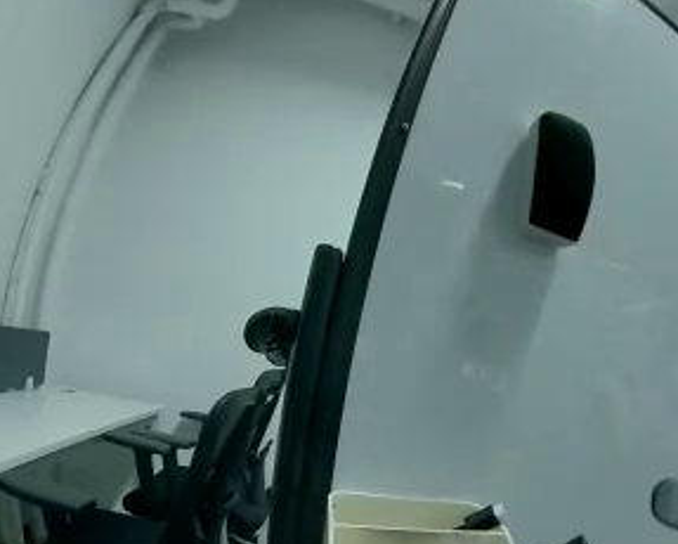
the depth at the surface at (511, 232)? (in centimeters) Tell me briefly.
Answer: Looking through the camera, the surface at (511, 232) is about 28.1 cm away.
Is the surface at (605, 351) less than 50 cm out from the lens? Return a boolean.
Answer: True
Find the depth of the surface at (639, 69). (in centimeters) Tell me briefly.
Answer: The surface at (639, 69) sits 35.4 cm from the camera.
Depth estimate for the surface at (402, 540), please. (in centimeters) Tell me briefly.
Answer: Seen from the camera, the surface at (402, 540) lies at a depth of 17.6 cm.
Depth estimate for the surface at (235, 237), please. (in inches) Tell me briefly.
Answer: The z-distance from the camera to the surface at (235, 237) is 79.6 in.
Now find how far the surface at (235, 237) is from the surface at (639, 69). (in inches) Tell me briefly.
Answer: The distance separating the surface at (639, 69) and the surface at (235, 237) is roughly 74.3 in.
